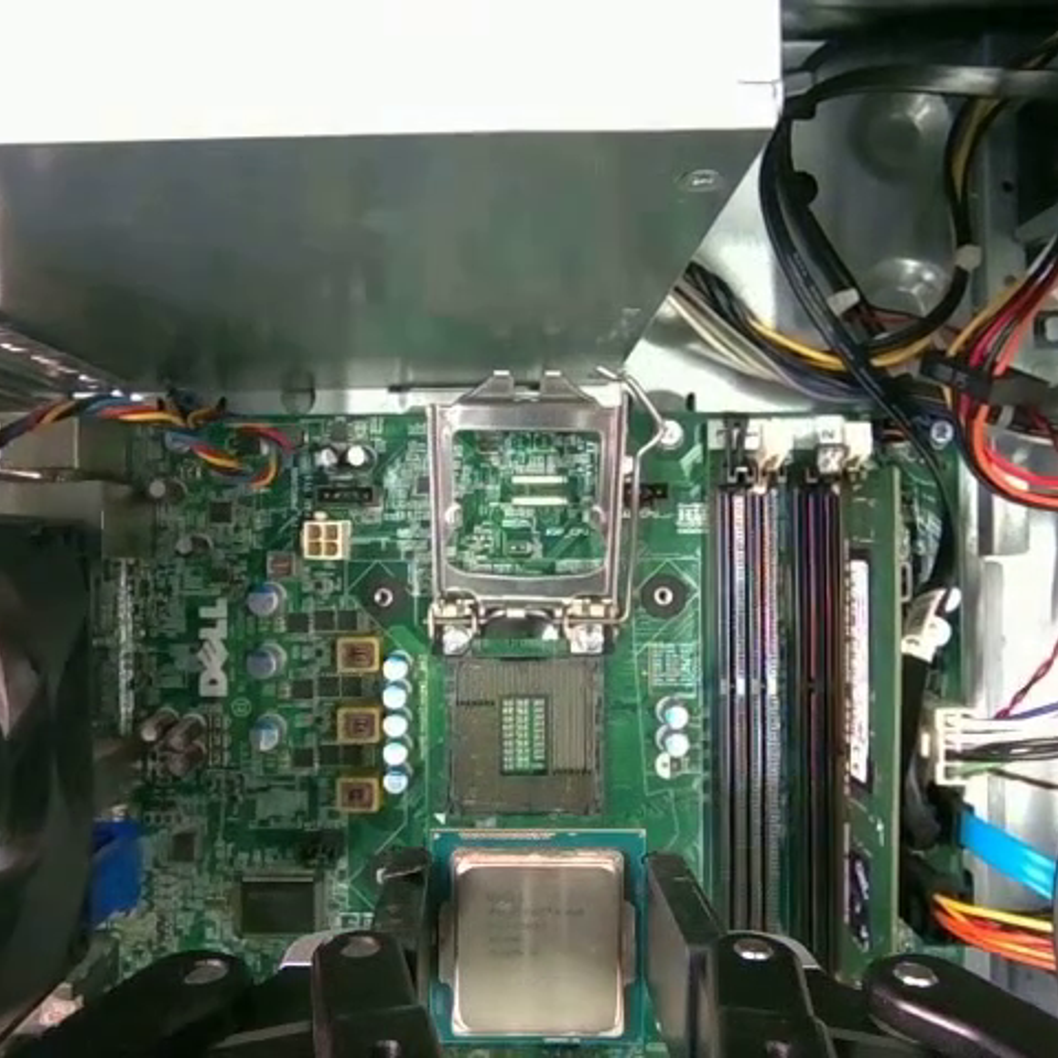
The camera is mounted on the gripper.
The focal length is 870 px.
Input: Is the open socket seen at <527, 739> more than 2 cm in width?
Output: yes
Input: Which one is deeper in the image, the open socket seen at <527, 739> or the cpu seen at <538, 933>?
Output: open socket
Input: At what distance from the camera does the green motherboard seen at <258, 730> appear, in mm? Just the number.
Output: 227
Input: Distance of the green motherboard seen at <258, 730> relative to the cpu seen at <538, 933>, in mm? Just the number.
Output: 106
